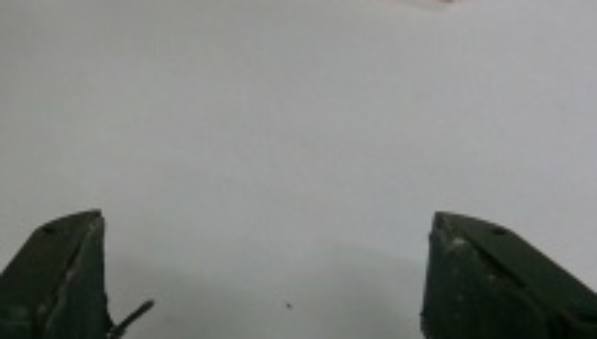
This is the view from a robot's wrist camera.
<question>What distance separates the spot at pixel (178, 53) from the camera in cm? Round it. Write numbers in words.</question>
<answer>Sixteen centimetres</answer>
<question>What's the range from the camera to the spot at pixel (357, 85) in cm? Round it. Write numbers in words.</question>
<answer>Sixteen centimetres</answer>
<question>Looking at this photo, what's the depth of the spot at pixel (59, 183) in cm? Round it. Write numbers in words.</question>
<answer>Fourteen centimetres</answer>
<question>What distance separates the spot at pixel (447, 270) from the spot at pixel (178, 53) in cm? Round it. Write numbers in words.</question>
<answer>Ten centimetres</answer>
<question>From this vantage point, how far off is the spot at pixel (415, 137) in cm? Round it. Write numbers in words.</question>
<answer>Sixteen centimetres</answer>
